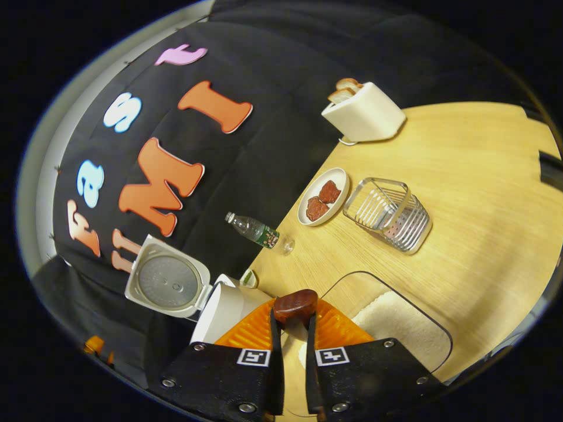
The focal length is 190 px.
I'd like to know which is nearer the camera: the surface at (385, 276) or the surface at (187, 196).
a) the surface at (187, 196) b) the surface at (385, 276)
Answer: b) the surface at (385, 276)
How far off is the surface at (206, 144) from whoever took this picture?
a) 634 mm b) 305 mm c) 1319 mm
Answer: a) 634 mm
How far is the surface at (213, 217) from where the picture was taken?
a) 732 mm b) 1556 mm
Answer: a) 732 mm
Estimate depth: the surface at (228, 193).
a) 337 mm b) 3227 mm c) 1520 mm d) 716 mm
Answer: d) 716 mm
Does the surface at (214, 172) fall at a range of less than 1000 mm from the camera?
a) No b) Yes
Answer: b) Yes
